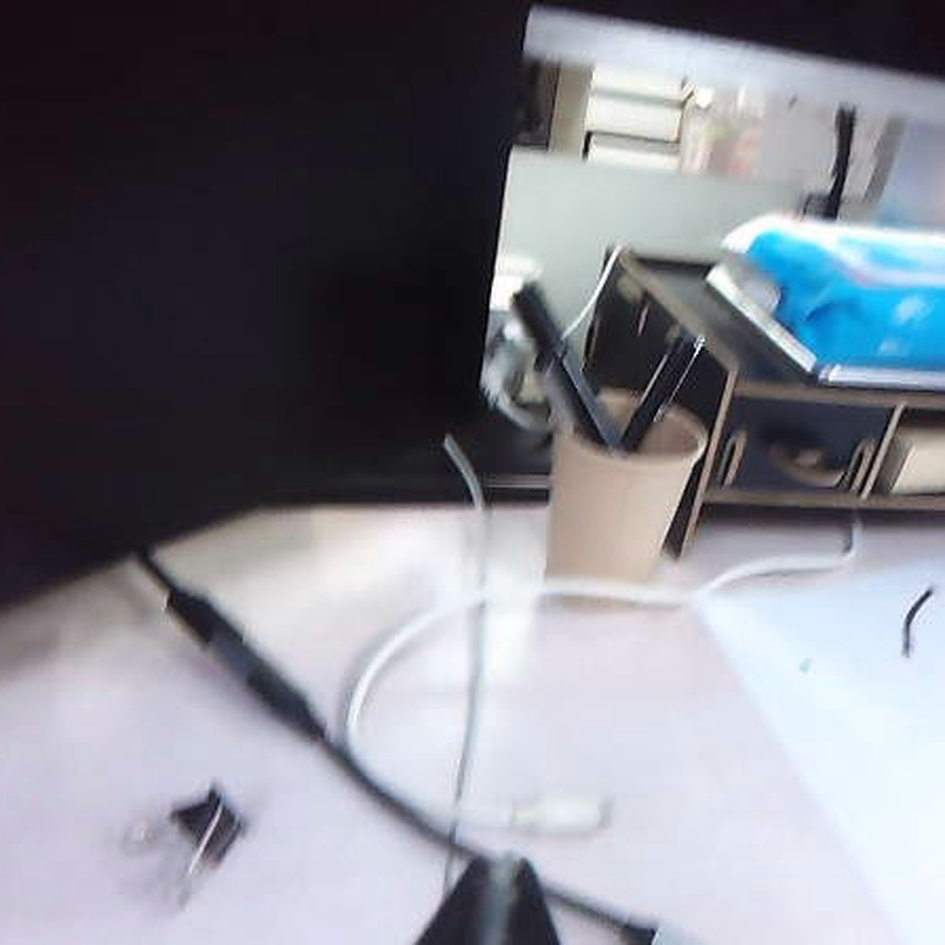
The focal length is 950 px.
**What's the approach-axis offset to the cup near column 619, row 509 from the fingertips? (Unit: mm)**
326

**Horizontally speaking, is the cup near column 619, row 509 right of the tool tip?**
yes

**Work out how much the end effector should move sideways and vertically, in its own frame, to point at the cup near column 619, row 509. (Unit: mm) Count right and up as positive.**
[16, -137]

